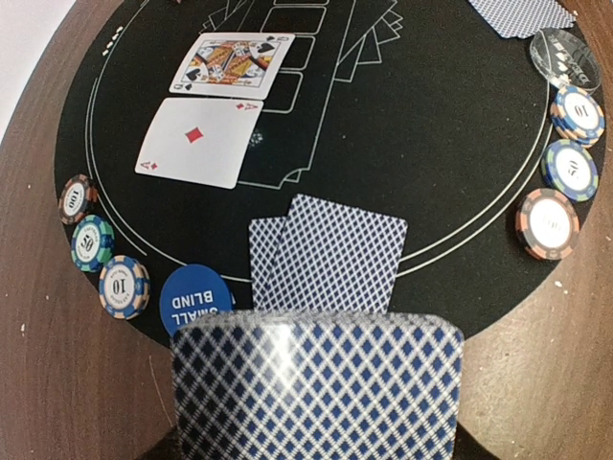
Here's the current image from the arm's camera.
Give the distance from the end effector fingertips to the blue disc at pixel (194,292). About 10.8 cm.
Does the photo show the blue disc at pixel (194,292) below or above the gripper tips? Above.
